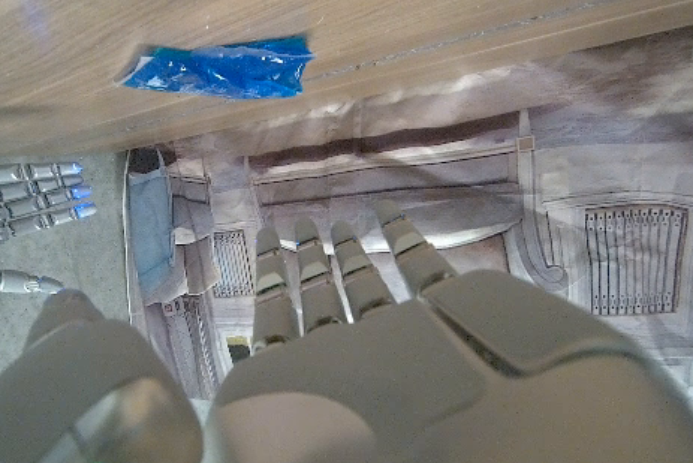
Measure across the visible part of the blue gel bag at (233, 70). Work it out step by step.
Real span ≈ 19.7 cm
Edge pixels: (120, 80), (306, 65)
Span in the image = √((306 - 120)² + (80 - 65)²) = 187 px
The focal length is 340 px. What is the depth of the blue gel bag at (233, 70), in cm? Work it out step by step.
Distance = focal length × real span / span in the image = 340 × 19.7 / 187 = 35.8 cm
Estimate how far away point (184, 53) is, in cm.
31.1
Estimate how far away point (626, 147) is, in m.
0.56
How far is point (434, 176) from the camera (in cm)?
69.0
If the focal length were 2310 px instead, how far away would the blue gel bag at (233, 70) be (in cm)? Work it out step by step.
Distance = focal length × real span / span in the image = 2310 × 19.7 / 187 = 243.4 cm
